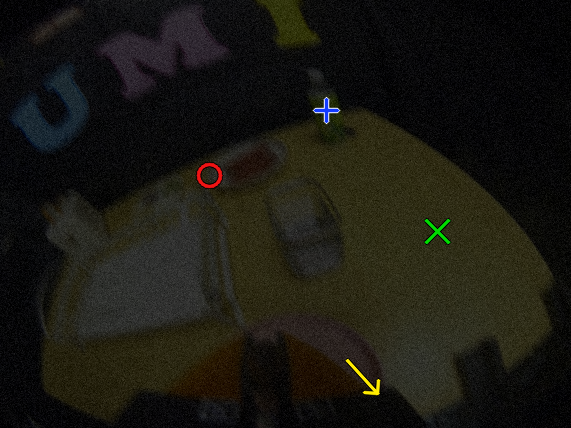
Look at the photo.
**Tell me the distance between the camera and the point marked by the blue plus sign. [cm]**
approx. 44.8 centimetres

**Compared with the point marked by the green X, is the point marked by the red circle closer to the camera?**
no

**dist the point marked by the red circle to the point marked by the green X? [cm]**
approx. 48.4 centimetres

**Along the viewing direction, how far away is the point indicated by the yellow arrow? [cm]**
approx. 5.9 centimetres

